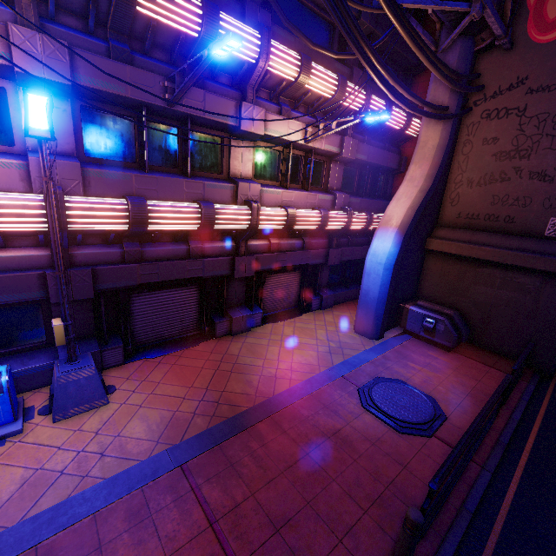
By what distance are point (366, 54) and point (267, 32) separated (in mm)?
3095

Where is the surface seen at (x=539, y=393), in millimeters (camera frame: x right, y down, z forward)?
(8362, 3675, 8875)

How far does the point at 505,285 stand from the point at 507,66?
308 inches

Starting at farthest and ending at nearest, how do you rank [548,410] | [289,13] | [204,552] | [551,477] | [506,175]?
[506,175]
[289,13]
[548,410]
[551,477]
[204,552]

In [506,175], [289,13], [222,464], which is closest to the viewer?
[222,464]

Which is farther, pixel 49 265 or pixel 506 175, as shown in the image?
pixel 506 175

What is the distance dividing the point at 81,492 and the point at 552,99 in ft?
53.3

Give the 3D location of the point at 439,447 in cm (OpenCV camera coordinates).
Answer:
(362, 382, 625)

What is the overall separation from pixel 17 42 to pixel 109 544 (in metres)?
8.68

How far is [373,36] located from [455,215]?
319 inches

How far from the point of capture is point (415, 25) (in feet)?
29.7

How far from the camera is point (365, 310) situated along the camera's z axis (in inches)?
433

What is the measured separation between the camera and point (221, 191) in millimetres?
8672

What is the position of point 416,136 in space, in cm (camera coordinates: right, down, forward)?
(717, -730, 1438)

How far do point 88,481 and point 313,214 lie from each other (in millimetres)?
9668

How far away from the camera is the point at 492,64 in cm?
1022

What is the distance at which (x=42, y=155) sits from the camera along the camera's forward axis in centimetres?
517

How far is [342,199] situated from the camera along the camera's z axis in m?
12.3

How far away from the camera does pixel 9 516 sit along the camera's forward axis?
430cm

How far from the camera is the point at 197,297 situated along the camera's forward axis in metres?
9.78

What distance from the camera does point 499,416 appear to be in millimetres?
7395

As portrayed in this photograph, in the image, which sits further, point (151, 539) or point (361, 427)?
point (361, 427)

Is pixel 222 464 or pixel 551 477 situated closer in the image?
pixel 222 464
